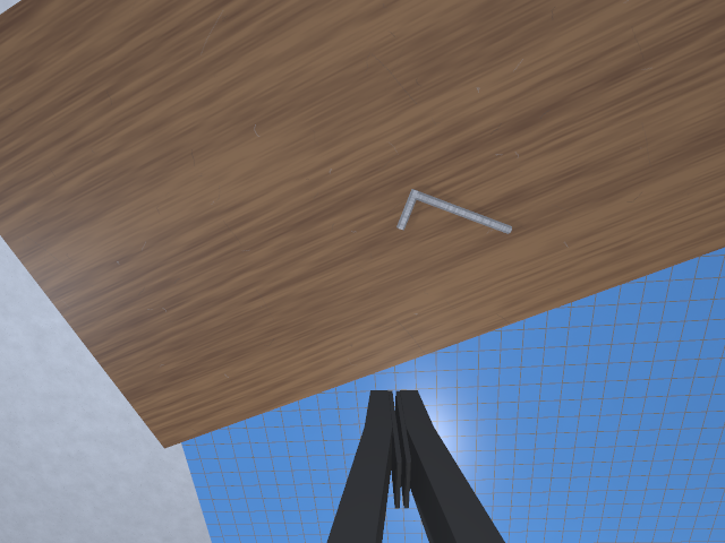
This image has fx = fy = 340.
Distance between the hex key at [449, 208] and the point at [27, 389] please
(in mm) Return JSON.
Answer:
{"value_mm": 1733}
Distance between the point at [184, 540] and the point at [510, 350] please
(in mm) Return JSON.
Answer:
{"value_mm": 1881}
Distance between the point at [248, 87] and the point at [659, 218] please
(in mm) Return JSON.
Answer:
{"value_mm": 254}
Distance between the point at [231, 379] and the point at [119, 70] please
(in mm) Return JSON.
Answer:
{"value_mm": 208}
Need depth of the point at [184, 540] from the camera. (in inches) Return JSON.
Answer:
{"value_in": 58.2}
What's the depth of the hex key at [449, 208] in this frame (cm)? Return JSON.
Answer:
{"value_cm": 20.5}
